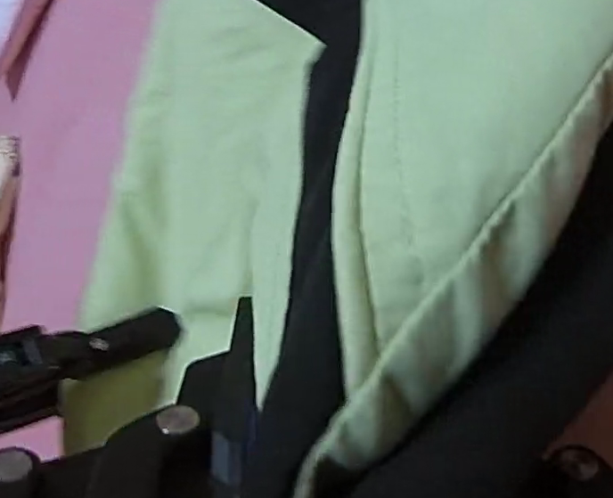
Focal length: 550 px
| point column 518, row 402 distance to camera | 7.4 cm |
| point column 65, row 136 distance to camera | 51.8 cm |
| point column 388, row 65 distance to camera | 10.1 cm |
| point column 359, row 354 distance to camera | 7.7 cm |
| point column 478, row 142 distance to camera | 8.0 cm |
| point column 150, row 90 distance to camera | 31.9 cm |
